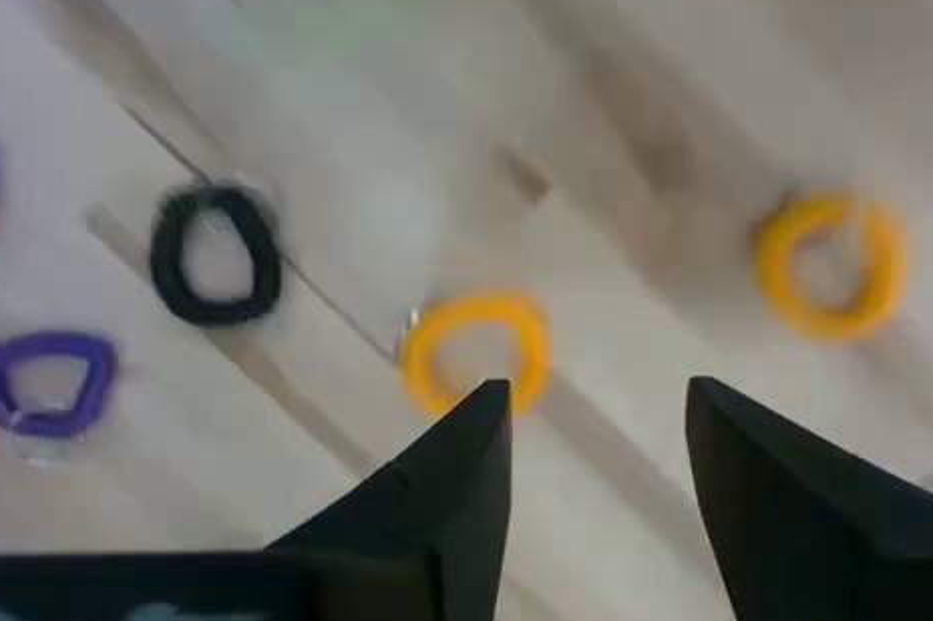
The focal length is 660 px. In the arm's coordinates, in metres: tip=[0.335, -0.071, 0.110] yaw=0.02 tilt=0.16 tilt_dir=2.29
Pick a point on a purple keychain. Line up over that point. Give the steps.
Purple keychain: pixel (55, 425)
Going straight down, the gripper lands at: (618, 273)
Error right in the image ≈ -0.217 m
Error up in the image ≈ -0.062 m
Image right, in the arm's axes = (cos(yaw), sin(yaw)) = (cos(0.02), sin(0.02)) = (1.000, 0.020)
Image up, in the arm's axes = (-sin(yaw), cos(yaw)) = (-0.020, 1.000)
Move = error right × image right + error up × image up = -0.217 × (1.000, 0.020) + (-0.062) × (-0.020, 1.000) = (-0.216, -0.066) m
New position = tip + move = (0.335, -0.071) + (-0.216, -0.066) = (0.119, -0.137) m
Length of the move = √((-0.216)² + (-0.066)²) = 0.226 m
Lined up already (within 0.02 m)? 0.226 ≥ 0.02, so no
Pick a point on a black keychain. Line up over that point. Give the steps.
Black keychain: pixel (216, 314)
Going straight down, the gripper lands at: (618, 273)
Error right in the image ≈ -0.144 m
Error up in the image ≈ -0.016 m
Image right, in the arm's axes = (cos(yaw), sin(yaw)) = (cos(0.02), sin(0.02)) = (1.000, 0.020)
Image up, in the arm's axes = (-sin(yaw), cos(yaw)) = (-0.020, 1.000)
Move = error right × image right + error up × image up = -0.144 × (1.000, 0.020) + (-0.016) × (-0.020, 1.000) = (-0.144, -0.019) m
New position = tip + move = (0.335, -0.071) + (-0.144, -0.019) = (0.191, -0.090) m
Length of the move = √((-0.144)² + (-0.019)²) = 0.145 m
Lined up already (within 0.02 m)? 0.145 ≥ 0.02, so no
